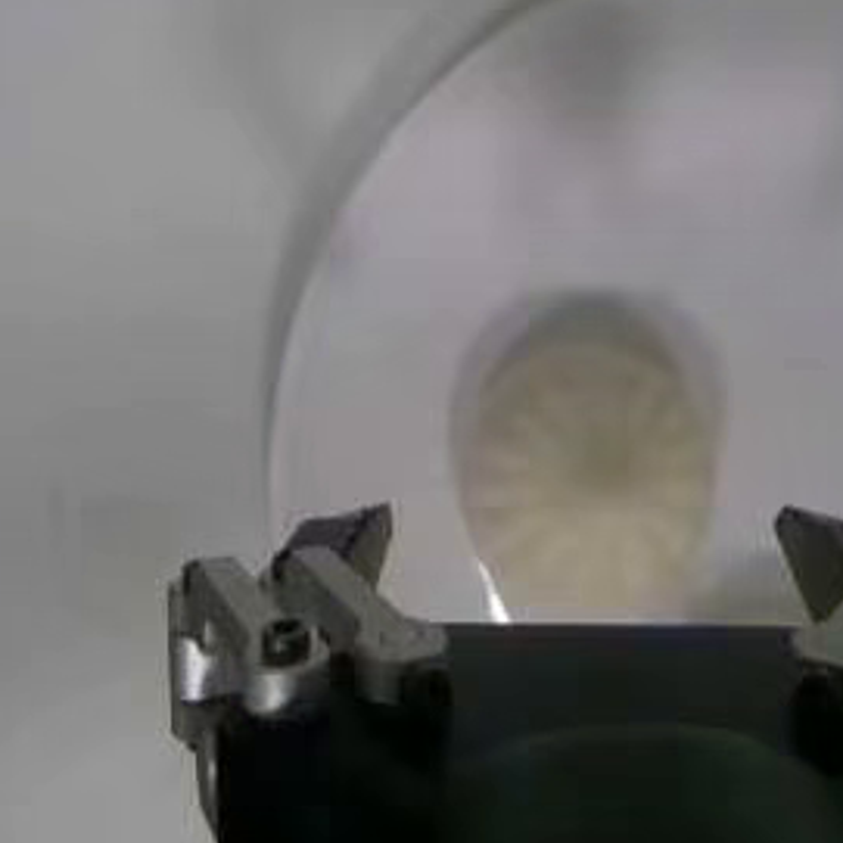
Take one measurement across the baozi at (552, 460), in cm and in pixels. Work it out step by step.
Physical span ≈ 8.4 cm
Opposite edges: (455, 460), (713, 460)
Span in the image = 713 - 455 = 258 px
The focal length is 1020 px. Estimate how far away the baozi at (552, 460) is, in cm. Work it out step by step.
Distance = focal length * physical span / span in the image = 1020 * 8.4 / 258 = 33.2 cm
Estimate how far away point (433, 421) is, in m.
0.32
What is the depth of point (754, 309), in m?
0.33
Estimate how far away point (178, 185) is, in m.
0.32
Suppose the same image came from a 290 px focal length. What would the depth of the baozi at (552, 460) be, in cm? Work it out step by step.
Distance = focal length * physical span / span in the image = 290 * 8.4 / 258 = 9.4 cm
